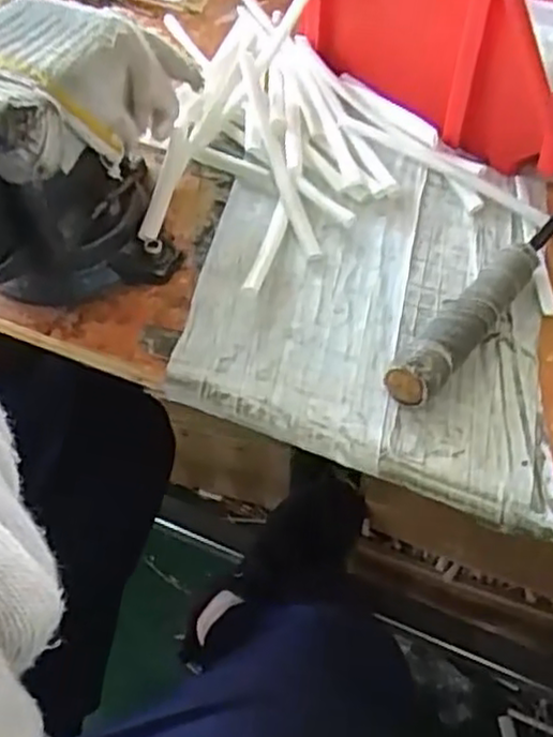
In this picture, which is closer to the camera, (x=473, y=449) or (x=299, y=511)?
(x=473, y=449)

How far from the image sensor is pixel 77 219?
1.432ft

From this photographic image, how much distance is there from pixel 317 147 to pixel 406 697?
843 mm

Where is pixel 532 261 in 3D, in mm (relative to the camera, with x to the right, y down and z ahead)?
(151, -62, 441)

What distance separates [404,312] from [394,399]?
0.239 feet

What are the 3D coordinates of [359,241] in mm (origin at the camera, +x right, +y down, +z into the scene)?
(53, -79, 478)

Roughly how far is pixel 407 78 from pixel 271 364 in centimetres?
33.8

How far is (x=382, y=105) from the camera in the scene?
1.782 ft

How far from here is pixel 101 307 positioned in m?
0.446

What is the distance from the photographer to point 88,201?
1.437 ft

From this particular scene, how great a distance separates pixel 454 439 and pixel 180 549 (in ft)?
2.868

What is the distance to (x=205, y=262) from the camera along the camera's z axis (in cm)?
47.1

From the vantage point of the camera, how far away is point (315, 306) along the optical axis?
1.459 ft

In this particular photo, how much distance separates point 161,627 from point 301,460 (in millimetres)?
409

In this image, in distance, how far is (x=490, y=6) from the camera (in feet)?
1.526

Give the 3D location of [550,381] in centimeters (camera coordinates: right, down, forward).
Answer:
(15.1, 0.7, 40.7)

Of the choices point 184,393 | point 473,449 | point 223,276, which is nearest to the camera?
point 473,449

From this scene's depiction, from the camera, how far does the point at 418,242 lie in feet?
1.576

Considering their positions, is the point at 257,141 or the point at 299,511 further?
the point at 299,511

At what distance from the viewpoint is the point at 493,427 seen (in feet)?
1.266

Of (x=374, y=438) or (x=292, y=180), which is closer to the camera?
(x=374, y=438)

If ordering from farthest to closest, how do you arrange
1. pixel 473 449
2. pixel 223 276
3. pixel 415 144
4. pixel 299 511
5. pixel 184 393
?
pixel 299 511, pixel 415 144, pixel 223 276, pixel 184 393, pixel 473 449

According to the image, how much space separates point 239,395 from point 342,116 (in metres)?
0.241
